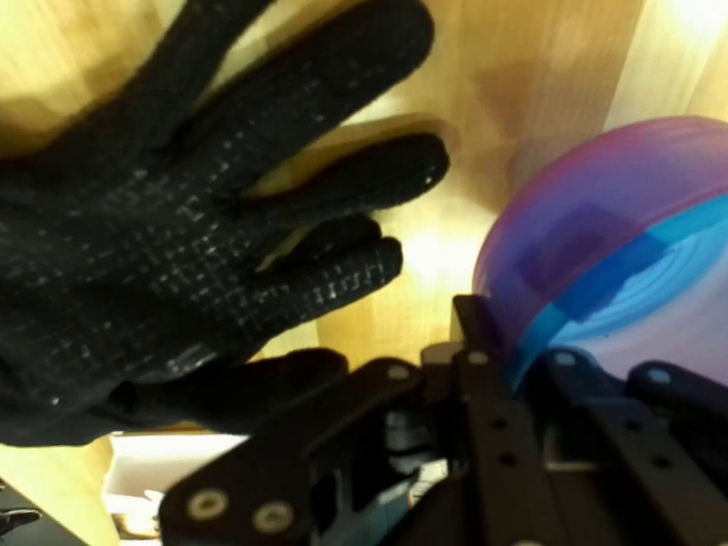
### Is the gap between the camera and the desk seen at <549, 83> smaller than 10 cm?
nope

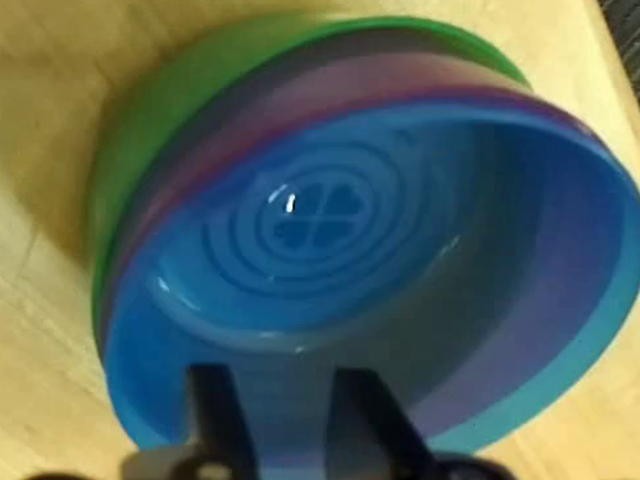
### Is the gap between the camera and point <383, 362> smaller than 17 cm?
nope

